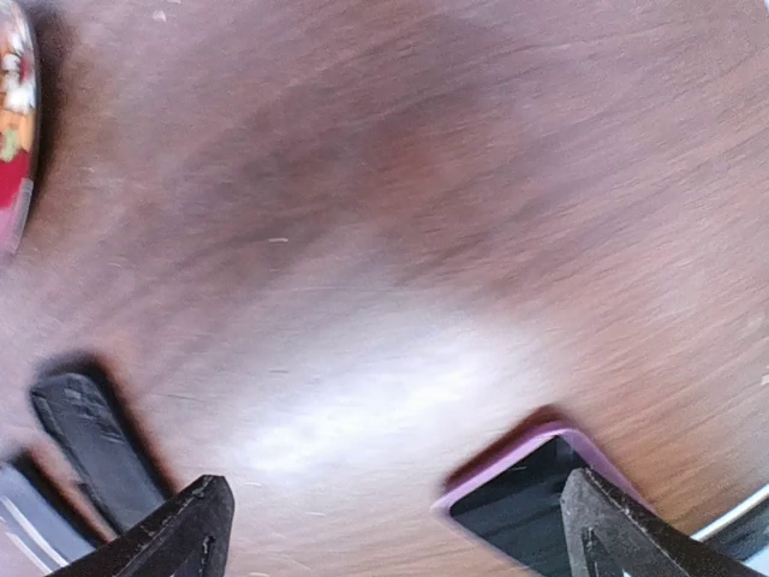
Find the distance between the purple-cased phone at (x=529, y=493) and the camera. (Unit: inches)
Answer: roughly 6.4 inches
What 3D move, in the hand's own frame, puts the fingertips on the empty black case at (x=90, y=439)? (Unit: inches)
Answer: 6.8 inches to the left, 2.5 inches down and 2.5 inches forward
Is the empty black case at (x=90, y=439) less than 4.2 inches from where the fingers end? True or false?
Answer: false
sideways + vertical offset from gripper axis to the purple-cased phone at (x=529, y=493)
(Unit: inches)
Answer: 2.4 inches to the right and 2.6 inches down
